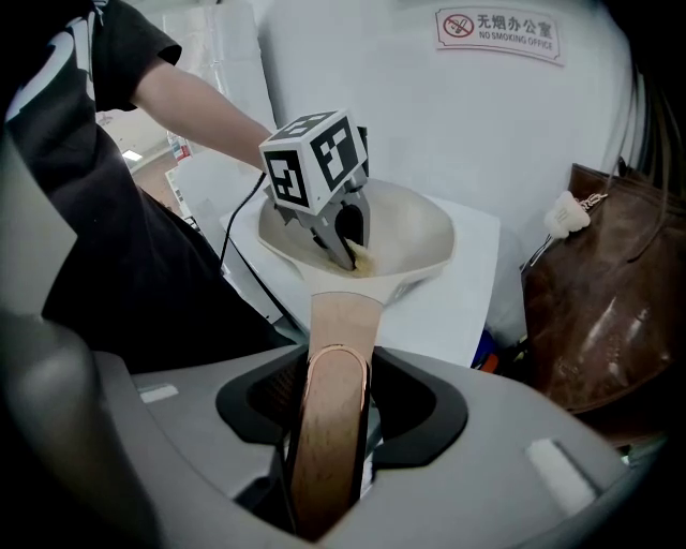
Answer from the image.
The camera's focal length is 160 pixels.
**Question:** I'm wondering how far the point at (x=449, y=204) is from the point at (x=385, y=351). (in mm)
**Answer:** 378 mm

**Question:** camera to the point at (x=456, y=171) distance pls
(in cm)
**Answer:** 30.0 cm

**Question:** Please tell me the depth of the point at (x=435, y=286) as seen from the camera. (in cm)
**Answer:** 18.8 cm

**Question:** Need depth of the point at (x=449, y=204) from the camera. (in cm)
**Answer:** 32.4 cm

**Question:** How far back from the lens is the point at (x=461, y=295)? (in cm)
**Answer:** 17.2 cm

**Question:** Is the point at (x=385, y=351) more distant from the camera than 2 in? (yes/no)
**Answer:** yes

